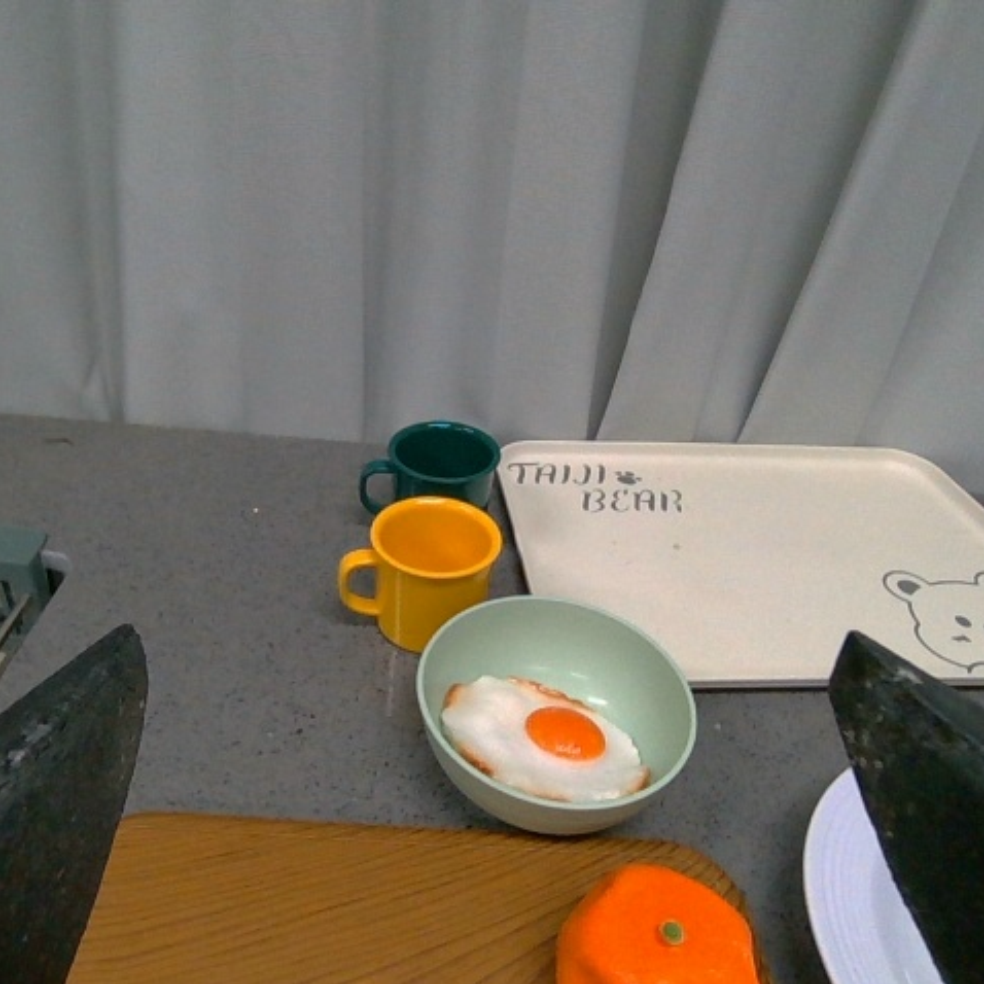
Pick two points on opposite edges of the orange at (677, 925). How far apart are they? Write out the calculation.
Real size ≈ 6.5 cm
Edge pixels: (565, 925), (748, 925)
Size in pixels = 748 - 565 = 183 px
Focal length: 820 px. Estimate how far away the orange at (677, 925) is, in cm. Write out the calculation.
Depth = focal length · real size / size in pixels = 820 · 6.5 / 183 = 29.1 cm
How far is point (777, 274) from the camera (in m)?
0.625
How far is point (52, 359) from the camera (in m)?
0.686
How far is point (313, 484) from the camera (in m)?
0.648
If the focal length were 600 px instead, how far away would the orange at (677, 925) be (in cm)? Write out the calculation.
Depth = focal length · real size / size in pixels = 600 · 6.5 / 183 = 21.3 cm
